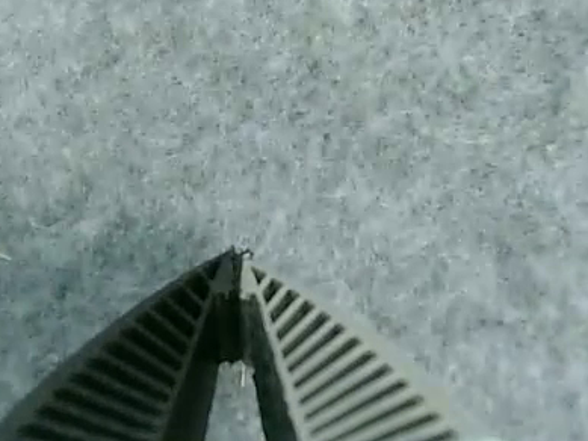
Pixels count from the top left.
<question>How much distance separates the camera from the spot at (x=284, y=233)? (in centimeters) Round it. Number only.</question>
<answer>14</answer>
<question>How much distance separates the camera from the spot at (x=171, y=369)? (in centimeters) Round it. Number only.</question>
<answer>10</answer>
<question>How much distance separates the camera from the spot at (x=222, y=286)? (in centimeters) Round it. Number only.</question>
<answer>12</answer>
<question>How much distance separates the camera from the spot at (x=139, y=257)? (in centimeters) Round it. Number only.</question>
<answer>14</answer>
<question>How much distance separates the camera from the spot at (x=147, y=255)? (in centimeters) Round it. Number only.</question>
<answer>14</answer>
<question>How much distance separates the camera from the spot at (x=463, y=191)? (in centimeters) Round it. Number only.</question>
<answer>14</answer>
